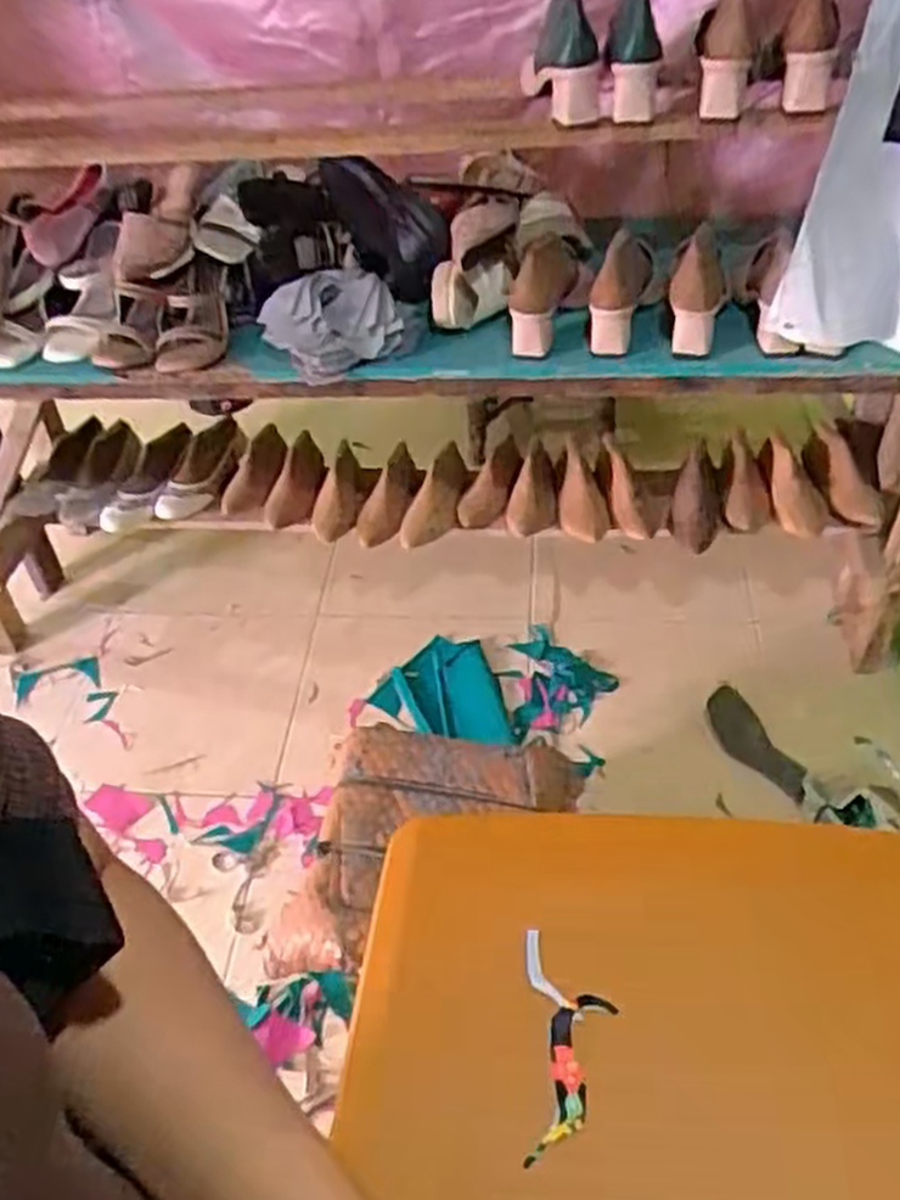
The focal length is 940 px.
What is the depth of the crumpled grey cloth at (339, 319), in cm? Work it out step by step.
Edges: (263, 341), (386, 284)
Real size ≈ 17.9 cm
Apparent size = √((386 - 263)² + (341 - 284)²) = 136 px
Depth = focal length × real size / apparent size = 940 × 17.9 / 136 = 123.7 cm
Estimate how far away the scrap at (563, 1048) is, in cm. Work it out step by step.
Edges: (532, 928), (530, 1167)
Real size ≈ 13.3 cm
Apparent size = √((532 - 530)² + (1167 - 928)²) = 239 px
Depth = focal length × real size / apparent size = 940 × 13.3 / 239 = 52.3 cm
